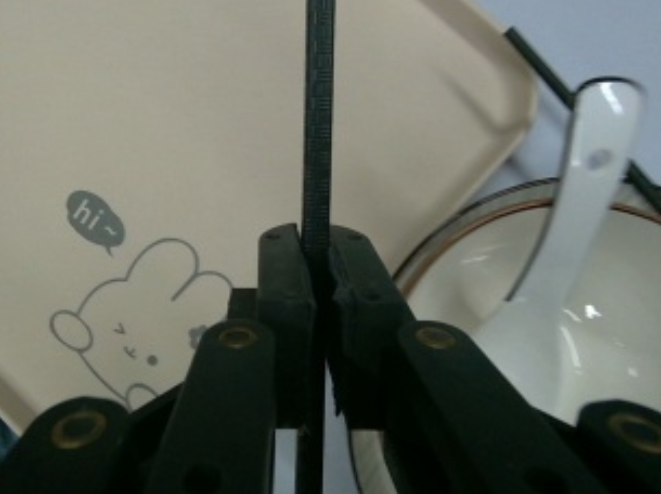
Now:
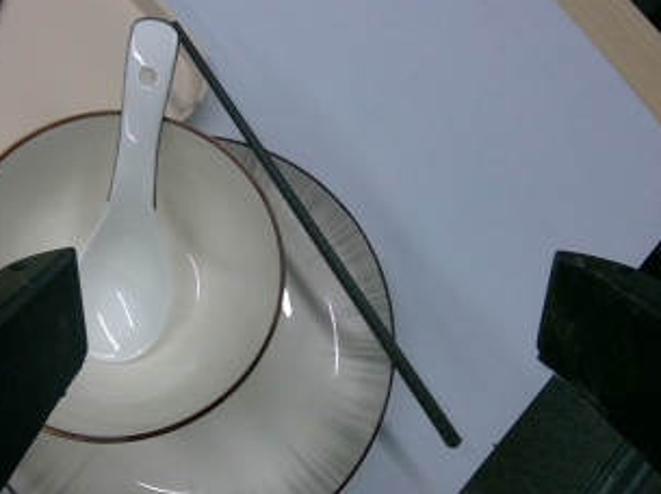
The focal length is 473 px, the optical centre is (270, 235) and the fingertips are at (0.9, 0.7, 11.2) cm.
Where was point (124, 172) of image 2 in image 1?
[542, 274]
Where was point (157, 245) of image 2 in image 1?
[555, 349]
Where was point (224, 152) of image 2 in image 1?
out of view
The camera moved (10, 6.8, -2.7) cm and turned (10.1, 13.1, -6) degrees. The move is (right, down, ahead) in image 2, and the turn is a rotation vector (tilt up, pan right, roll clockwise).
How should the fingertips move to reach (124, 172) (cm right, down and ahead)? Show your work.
Match in image 1: (542, 274)
Lens distortion: small
Corrected for the turn = (542, 274) rotated by (-10.1, -13.1, 6) degrees = (410, 374)
Parallax in x = 410 - 124 = 286 px
Pixels from centre = 410 - 270 = 140 px
Depth = (focal length * move right - pixels from centre * move ahead) / parallax = (473 * 10 - 140 * (-2.7)) / 286 = (4730 - (-378)) / 286 = 5108 / 286 = 17.9 cm
Right of the camera = (x - centre x) * depth / focal length = (124 - 270) * 17.9 / 473 = -5.5 cm
Down from the camera = (y - centre y) * depth / focal length = (172 - 235) * 17.9 / 473 = -2.4 cm
From the fingertips = (right, down, depth) - fingertips = (-5.5, -2.4, 17.9) - (0.9, 0.7, 11.2) = (-6.4, -3.1, 6.7) cm
Between the fingers? no
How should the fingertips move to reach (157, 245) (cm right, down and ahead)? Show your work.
Match in image 1: (555, 349)
Lens distortion: small
Corrected for the turn = (555, 349) rotated by (-10.1, -13.1, 6) degrees = (419, 449)
Parallax in x = 419 - 157 = 262 px
Pixels from centre = 419 - 270 = 149 px
Depth = (focal length * move right - pixels from centre * move ahead) / parallax = (473 * 10 - 149 * (-2.7)) / 262 = (4730 - (-402.3)) / 262 = 5132.3 / 262 = 19.6 cm
Right of the camera = (x - centre x) * depth / focal length = (157 - 270) * 19.6 / 473 = -4.7 cm
Down from the camera = (y - centre y) * depth / focal length = (245 - 235) * 19.6 / 473 = 0.4 cm
From the fingertips = (right, down, depth) - fingertips = (-4.7, 0.4, 19.6) - (0.9, 0.7, 11.2) = (-5.6, -0.3, 8.4) cm
Between the fingers? no
